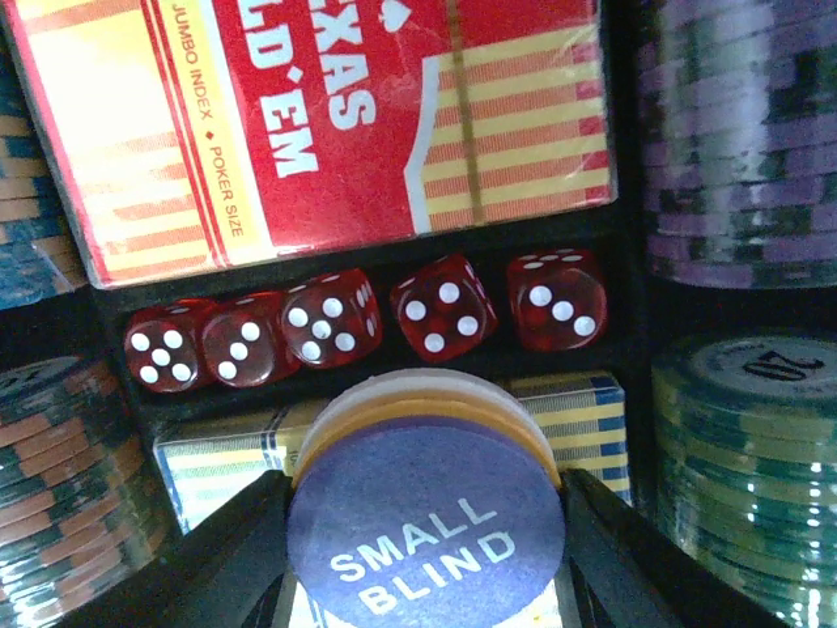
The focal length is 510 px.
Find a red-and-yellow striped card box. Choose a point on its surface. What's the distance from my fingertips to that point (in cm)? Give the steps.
Where the fingertips would meet: at (424, 494), depth ≈ 9.5 cm
Red-and-yellow striped card box: at (225, 134), depth ≈ 8.2 cm
Forward = object depth − fingertip depth = 8.2 − 9.5 = -1.3 cm
Right of the fingertips ≈ -3.2 cm
Down from the fingertips ≈ -6.3 cm
Straight-line distance = √(forward² + right² + down²) = √((-1.3)² + (-3.2)² + (-6.3)²) = 7.2 cm
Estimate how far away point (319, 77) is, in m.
0.078
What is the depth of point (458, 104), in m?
0.078
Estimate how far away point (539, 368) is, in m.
0.097
